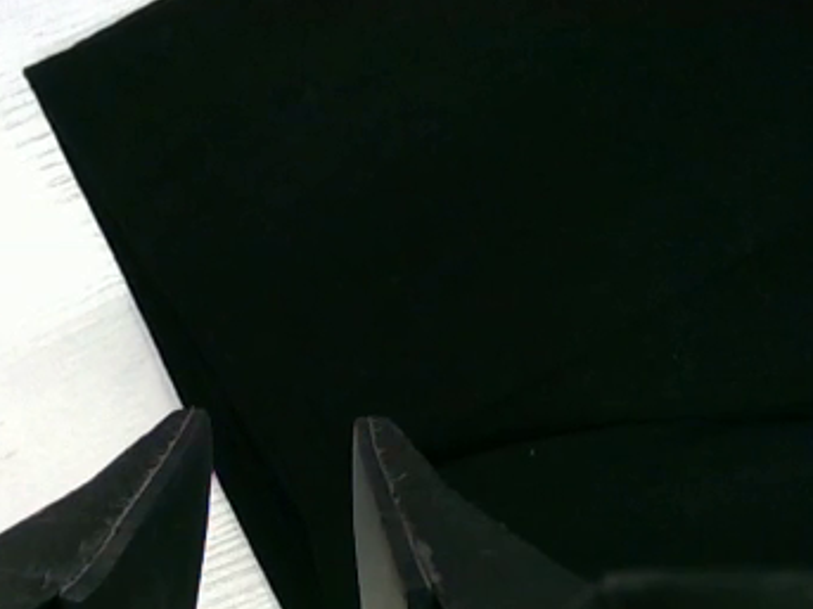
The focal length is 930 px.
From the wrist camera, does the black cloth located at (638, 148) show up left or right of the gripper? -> right
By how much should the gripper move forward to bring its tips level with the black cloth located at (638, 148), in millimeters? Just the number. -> 146
